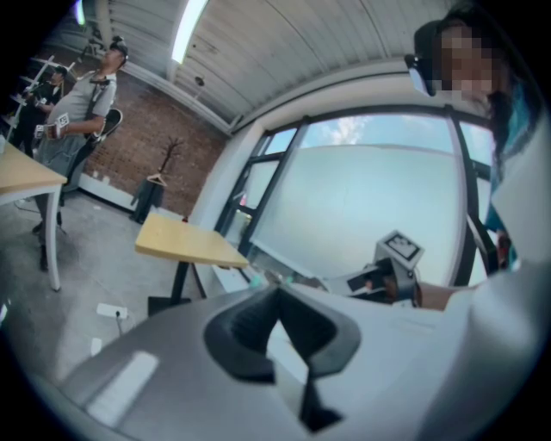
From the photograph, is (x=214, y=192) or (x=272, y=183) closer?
(x=272, y=183)

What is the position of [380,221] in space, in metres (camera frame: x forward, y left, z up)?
(0.740, -0.693, -0.014)

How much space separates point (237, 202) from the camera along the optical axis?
2.03m

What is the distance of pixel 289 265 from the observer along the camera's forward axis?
1088mm

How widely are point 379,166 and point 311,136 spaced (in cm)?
98.7

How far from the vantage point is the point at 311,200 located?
3.837 ft

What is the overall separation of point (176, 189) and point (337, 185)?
3057 mm

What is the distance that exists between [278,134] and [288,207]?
5.196 ft

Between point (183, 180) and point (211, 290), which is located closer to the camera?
point (211, 290)

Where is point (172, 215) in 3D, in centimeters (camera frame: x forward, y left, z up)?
(243.8, 232.3, 8.7)

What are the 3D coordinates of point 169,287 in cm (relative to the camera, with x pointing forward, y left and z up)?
(100.2, 109.1, -68.6)

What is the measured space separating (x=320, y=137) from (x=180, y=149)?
9.133 ft

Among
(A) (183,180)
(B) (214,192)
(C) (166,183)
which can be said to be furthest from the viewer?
(A) (183,180)

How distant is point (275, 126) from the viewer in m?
2.03

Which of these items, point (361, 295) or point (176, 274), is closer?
point (361, 295)

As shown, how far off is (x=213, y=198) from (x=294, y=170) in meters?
1.33

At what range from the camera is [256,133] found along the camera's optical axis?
2.10 meters

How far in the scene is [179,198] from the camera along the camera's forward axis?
2478mm

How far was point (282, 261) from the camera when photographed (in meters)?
1.14

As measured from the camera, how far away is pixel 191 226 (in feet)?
3.19

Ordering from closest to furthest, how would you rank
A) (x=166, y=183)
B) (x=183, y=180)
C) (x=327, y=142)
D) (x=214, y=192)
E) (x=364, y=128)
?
(x=364, y=128) < (x=327, y=142) < (x=214, y=192) < (x=166, y=183) < (x=183, y=180)

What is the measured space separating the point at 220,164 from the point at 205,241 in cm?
212.6

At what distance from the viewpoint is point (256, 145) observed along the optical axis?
2.17m
